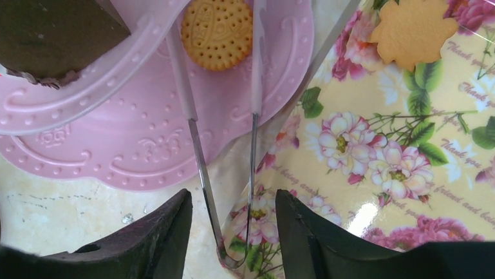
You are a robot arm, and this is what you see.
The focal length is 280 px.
If the robot kept only the right half of the image, would the part of the floral tray at pixel 391,154 still be visible?
A) yes
B) no
A
Which way should the wrist camera pan, left or right, to push the floral tray at pixel 391,154 out of the image soonest?
A) right
B) left
B
